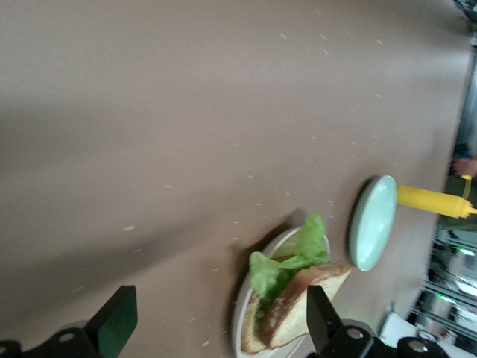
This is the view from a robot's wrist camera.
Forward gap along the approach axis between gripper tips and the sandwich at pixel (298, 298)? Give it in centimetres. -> Estimated 11.8 centimetres.
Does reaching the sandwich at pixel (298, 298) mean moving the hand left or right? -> Confirmed: right.
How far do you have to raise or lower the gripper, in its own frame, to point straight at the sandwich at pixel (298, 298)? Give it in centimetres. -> Shift 6.5 centimetres down.
